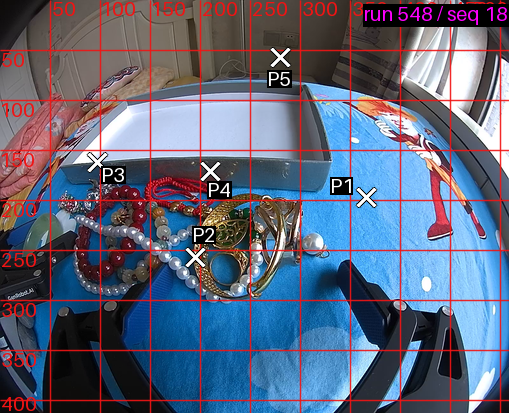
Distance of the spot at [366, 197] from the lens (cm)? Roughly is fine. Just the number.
15

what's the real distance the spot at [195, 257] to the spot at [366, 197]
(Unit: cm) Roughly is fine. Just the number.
14

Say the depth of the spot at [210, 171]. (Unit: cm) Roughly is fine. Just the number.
14

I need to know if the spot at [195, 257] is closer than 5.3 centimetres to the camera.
no

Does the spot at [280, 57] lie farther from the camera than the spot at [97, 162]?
yes

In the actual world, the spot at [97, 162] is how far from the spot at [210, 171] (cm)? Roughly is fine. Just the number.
12

